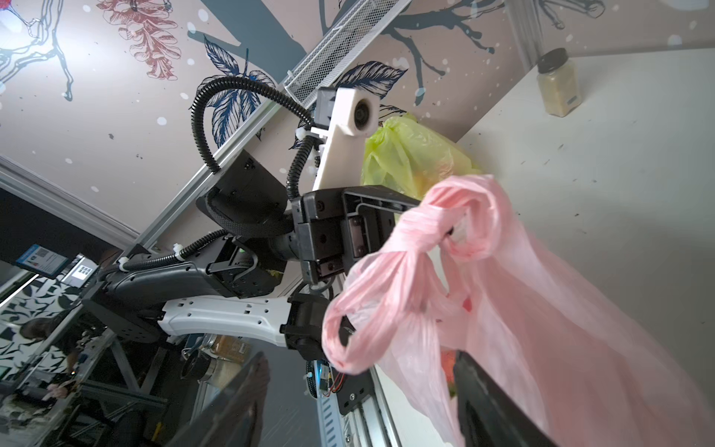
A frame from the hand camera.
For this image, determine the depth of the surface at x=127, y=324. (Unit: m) 0.337 m
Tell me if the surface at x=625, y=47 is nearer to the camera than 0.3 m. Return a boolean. False
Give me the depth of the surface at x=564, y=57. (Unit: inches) 16.9 in
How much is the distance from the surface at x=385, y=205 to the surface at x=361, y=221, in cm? 2.4 cm
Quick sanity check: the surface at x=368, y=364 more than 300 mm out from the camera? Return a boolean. False
